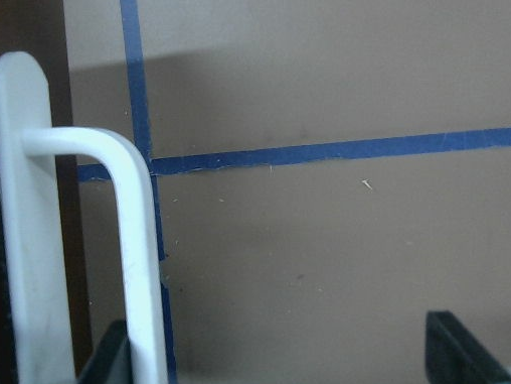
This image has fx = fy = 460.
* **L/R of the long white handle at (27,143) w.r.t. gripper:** left
